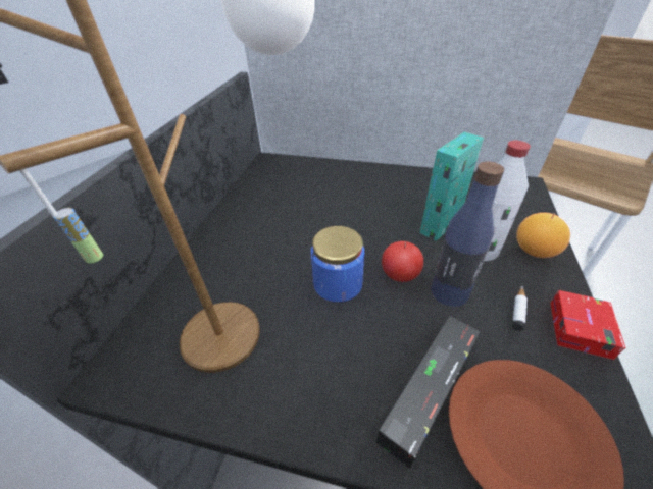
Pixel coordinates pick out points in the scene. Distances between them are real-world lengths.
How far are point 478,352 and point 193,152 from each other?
1.988ft

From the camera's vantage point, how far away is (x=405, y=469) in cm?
37.6

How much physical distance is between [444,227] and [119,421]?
59.9 cm

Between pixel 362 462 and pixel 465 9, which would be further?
pixel 465 9

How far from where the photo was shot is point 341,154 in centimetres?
96.0

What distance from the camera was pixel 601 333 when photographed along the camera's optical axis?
45.9 centimetres

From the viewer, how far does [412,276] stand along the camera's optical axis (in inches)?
21.60

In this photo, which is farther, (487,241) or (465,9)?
(465,9)

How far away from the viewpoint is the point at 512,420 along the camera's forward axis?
1.334ft

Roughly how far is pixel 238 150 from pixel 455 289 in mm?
601

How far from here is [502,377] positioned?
43.7 cm

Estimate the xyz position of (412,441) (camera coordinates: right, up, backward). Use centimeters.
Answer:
(9.2, -21.1, -36.1)

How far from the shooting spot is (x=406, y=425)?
0.37 metres

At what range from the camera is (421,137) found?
34.35 inches

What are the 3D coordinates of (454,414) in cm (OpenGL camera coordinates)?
(15.1, -20.1, -39.9)

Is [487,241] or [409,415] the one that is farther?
[487,241]

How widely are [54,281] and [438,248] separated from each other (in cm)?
59.3
